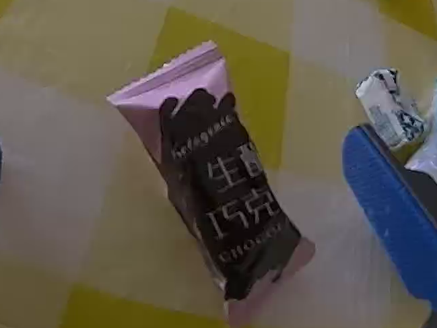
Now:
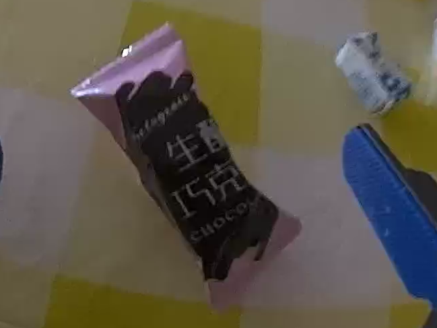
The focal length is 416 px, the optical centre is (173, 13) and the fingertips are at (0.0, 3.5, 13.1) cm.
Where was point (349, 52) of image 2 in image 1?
[370, 86]
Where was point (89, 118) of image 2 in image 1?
[122, 126]
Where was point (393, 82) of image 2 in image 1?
[409, 121]
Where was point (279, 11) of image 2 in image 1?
[307, 36]
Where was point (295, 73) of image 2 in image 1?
[320, 101]
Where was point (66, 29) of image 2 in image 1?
[100, 30]
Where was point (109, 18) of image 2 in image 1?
[143, 24]
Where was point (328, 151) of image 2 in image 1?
[336, 164]
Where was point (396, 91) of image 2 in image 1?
[411, 130]
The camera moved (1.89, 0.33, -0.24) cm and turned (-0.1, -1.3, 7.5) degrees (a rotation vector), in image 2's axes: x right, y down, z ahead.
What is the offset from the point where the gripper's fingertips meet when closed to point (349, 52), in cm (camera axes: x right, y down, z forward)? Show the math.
In image 1: (370, 86)
Lens distortion: too large to triangulate
Estimated depth ≈ 16.9 cm
Right of the camera ≈ 7.6 cm
Down from the camera ≈ 1.7 cm
Offset = (right, down, depth) - fingertips = (7.6, 1.7, 16.9) - (0.0, 3.5, 13.1) = (7.6, -1.8, 3.8) cm
Between the fingers? no
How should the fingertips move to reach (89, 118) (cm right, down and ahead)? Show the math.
In image 1: (122, 126)
Lens distortion: small
Corrected for the turn = (122, 126) rotated by (0.1, 1.3, -7.5) degrees = (147, 130)
Parallax in x = 147 - 89 = 58 px
Pixels from centre = 147 - 173 = -26 px
Depth = (focal length * move right - pixels from centre * move ahead) / parallax = (416 * 1.89 - (-26) * (-0.24)) / 58 = (786.24 - 6.24) / 58 = 780 / 58 = 13.4 cm
Right of the camera ≈ -2.8 cm
Down from the camera ≈ 3.5 cm
Offset = (right, down, depth) - fingertips = (-2.8, 3.5, 13.4) - (0.0, 3.5, 13.1) = (-2.8, 0.0, 0.3) cm
Between the fingers? maybe
